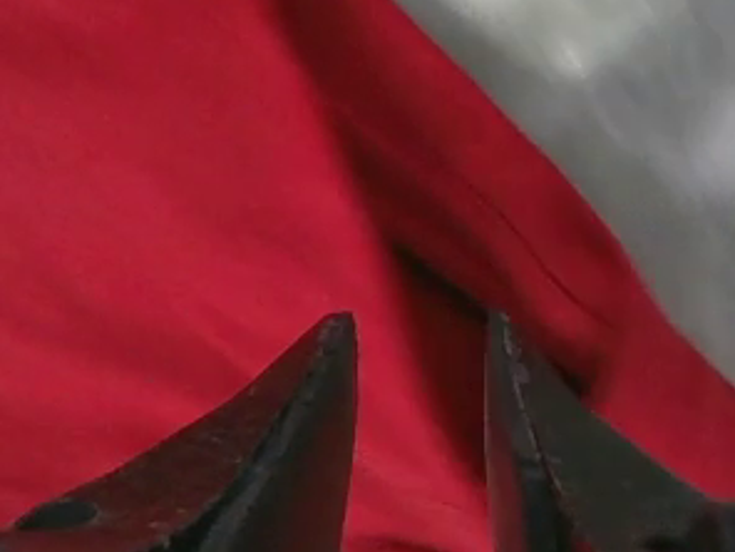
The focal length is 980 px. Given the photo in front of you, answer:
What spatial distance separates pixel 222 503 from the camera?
81 millimetres

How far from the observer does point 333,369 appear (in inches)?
4.97

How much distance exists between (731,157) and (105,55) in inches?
4.68

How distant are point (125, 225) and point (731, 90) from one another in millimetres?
128

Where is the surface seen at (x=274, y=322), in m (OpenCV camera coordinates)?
(-0.020, 0.010, 0.217)

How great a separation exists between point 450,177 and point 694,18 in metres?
0.053

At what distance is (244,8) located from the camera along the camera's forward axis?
0.175 metres

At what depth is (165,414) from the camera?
9.62 inches

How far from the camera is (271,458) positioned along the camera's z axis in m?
0.092

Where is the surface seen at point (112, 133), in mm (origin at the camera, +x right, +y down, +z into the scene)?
(-51, -29, 199)

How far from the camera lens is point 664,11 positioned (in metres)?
0.159

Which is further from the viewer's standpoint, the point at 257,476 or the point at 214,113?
the point at 214,113

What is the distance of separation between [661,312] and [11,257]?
144 millimetres

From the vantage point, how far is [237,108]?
0.187m

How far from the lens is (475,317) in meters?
0.203

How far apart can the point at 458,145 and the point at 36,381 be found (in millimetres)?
131

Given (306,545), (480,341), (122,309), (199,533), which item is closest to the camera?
(199,533)

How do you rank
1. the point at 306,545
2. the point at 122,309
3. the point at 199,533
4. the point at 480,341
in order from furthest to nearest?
1. the point at 122,309
2. the point at 480,341
3. the point at 306,545
4. the point at 199,533

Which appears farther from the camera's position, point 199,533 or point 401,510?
point 401,510

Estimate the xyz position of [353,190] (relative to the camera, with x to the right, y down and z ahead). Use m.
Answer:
(-0.002, -0.017, 0.189)

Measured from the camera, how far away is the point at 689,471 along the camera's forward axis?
200 millimetres

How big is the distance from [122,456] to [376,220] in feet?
0.349
